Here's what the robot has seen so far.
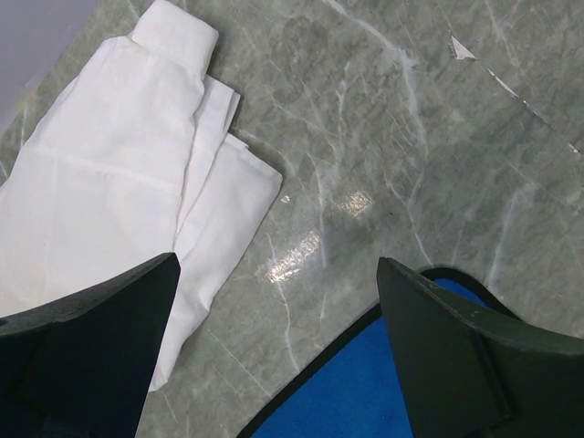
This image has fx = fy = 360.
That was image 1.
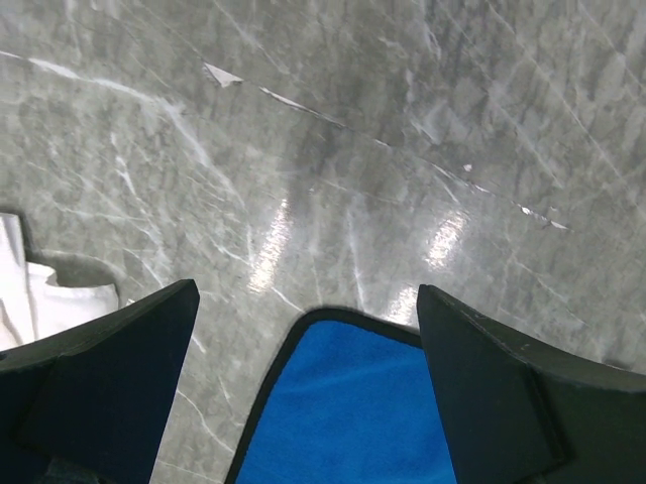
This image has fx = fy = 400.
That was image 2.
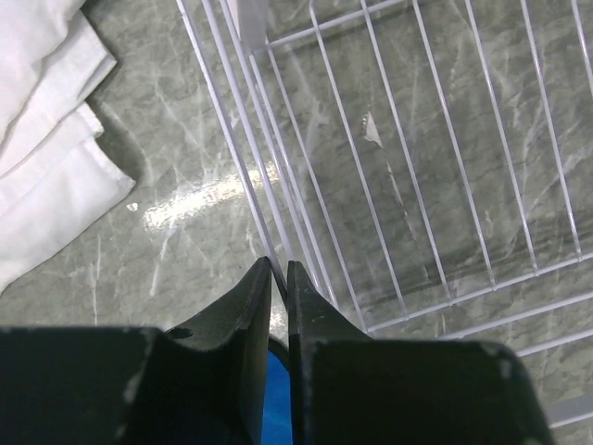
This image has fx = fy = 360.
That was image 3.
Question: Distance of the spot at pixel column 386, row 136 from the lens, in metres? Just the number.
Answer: 0.247

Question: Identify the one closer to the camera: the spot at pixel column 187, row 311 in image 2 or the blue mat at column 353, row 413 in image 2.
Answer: spot at pixel column 187, row 311 in image 2

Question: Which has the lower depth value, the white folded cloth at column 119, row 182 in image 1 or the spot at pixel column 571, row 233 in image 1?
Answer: spot at pixel column 571, row 233 in image 1

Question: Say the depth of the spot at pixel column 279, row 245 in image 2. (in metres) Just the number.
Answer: 0.271

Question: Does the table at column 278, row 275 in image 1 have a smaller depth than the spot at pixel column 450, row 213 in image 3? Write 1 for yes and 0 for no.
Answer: 0

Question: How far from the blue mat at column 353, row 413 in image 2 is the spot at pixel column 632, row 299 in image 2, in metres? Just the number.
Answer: 0.209

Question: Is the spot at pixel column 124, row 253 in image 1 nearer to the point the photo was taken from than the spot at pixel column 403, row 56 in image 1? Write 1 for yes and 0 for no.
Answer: 0

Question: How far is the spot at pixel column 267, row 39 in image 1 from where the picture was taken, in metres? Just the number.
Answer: 0.305

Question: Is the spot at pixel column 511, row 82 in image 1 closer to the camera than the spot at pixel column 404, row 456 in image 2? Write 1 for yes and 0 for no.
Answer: 1

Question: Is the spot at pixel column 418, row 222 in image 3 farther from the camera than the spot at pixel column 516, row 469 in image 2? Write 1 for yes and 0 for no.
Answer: 1

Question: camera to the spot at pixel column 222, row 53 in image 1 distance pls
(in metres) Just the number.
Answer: 0.316

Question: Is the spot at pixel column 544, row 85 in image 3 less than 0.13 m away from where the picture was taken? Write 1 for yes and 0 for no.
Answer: 0

